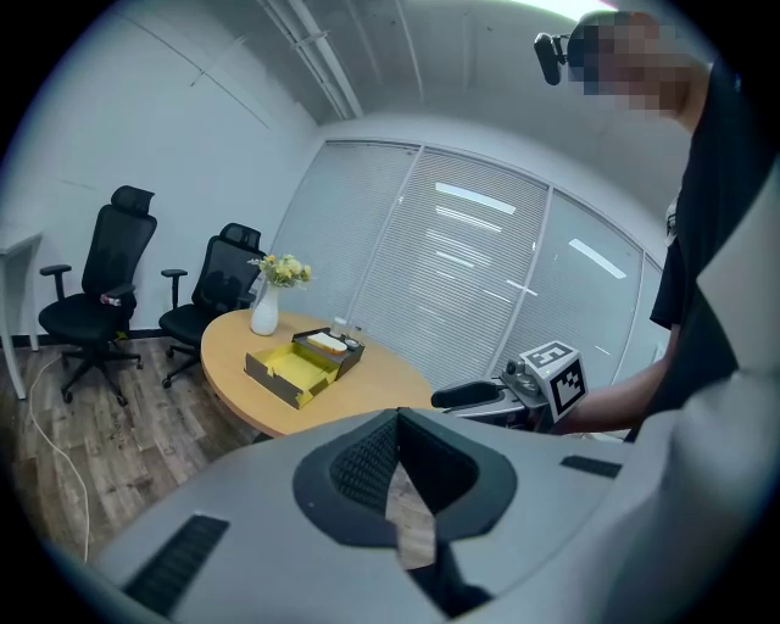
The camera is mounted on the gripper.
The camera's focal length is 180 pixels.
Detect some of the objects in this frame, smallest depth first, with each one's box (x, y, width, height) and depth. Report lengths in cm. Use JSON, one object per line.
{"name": "black yellow open box", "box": [245, 328, 119, 80], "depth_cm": 52.3}
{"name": "white vase", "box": [250, 284, 32, 51], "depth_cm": 61.5}
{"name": "yellow flower bouquet", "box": [247, 255, 65, 33], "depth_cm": 63.0}

